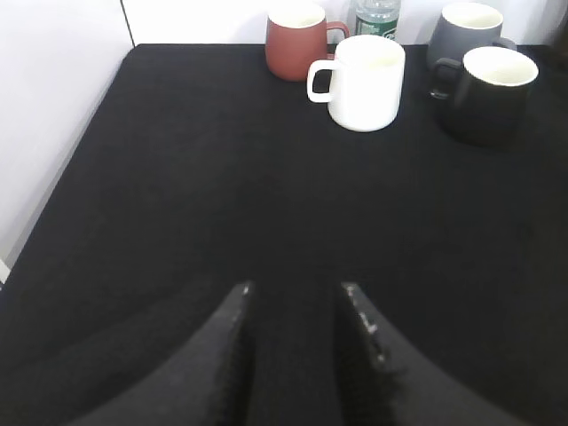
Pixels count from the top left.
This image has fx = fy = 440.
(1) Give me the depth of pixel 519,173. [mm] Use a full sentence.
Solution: From the viewpoint of this photo, pixel 519,173 is 488 mm away.
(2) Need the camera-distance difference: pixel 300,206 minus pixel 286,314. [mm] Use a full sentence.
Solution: The offset in depth of pixel 300,206 relative to pixel 286,314 is 86 mm.
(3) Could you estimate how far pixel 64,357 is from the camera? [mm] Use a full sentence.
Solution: From the viewpoint of this photo, pixel 64,357 is 349 mm away.
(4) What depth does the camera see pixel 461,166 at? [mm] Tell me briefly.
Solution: From the lens, pixel 461,166 is about 497 mm away.
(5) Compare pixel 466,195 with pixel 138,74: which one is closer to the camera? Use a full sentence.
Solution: Out of pixel 466,195 and pixel 138,74, closest to the camera is pixel 466,195.
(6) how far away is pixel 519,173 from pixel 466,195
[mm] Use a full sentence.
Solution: The direct distance between pixel 466,195 and pixel 519,173 works out to 76 mm.
